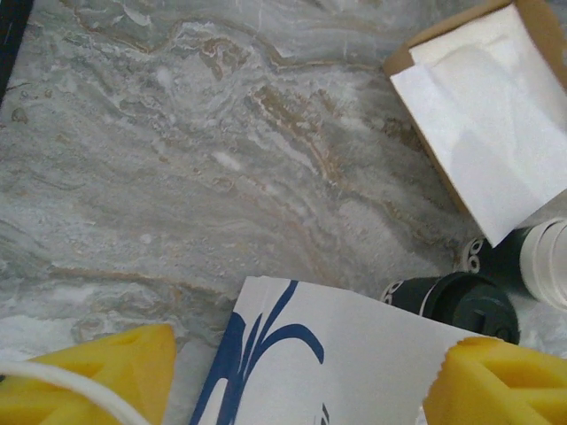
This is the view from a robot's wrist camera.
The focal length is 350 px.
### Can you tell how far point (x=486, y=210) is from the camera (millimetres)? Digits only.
351

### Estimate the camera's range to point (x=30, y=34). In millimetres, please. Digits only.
342

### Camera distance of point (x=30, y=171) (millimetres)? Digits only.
329

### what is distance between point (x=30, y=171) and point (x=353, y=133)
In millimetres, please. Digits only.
339

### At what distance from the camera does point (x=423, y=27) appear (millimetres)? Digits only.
451

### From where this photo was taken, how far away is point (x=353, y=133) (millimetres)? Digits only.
410

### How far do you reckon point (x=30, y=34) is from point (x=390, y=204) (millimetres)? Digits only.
418

